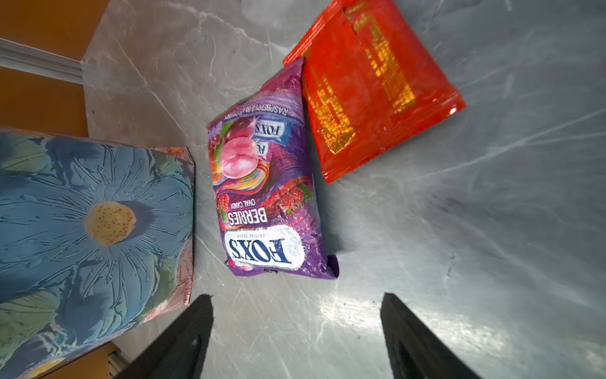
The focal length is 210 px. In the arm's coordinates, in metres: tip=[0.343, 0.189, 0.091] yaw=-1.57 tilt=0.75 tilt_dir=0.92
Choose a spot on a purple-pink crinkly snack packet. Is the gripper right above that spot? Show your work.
Purple-pink crinkly snack packet: at (257, 136)
Spot straight below the gripper: (355, 253)
Gap right in the picture ≈ -0.064 m
Gap up in the picture ≈ 0.081 m
Picture right, in the arm's axes = (cos(yaw), sin(yaw)) = (cos(-1.57), sin(-1.57)) = (0.001, -1.000)
Picture up, in the arm's axes = (-sin(yaw), cos(yaw)) = (1.000, 0.001)
Move = gap right × picture right + gap up × picture up = -0.064 × (0.001, -1.000) + 0.081 × (1.000, 0.001) = (0.081, 0.064) m
Goal = tip + move = (0.343, 0.189) + (0.081, 0.064) = (0.424, 0.253) m
Length of the move = √(0.081² + 0.064²) = 0.103 m
Lined up (within 0.02 m)? 0.103 ≥ 0.02, so no
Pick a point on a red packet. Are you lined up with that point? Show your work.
Red packet: at (379, 92)
Spot straight below the gripper: (355, 253)
Gap right in the picture ≈ 0.021 m
Gap up in the picture ≈ 0.098 m
Picture right, in the arm's axes = (cos(yaw), sin(yaw)) = (cos(-1.57), sin(-1.57)) = (0.001, -1.000)
Picture up, in the arm's axes = (-sin(yaw), cos(yaw)) = (1.000, 0.001)
Move = gap right × picture right + gap up × picture up = 0.021 × (0.001, -1.000) + 0.098 × (1.000, 0.001) = (0.098, -0.021) m
Goal = tip + move = (0.343, 0.189) + (0.098, -0.021) = (0.441, 0.168) m
Length of the move = √(0.098² + (-0.021)²) = 0.100 m
Lined up (within 0.02 m)? 0.100 ≥ 0.02, so no
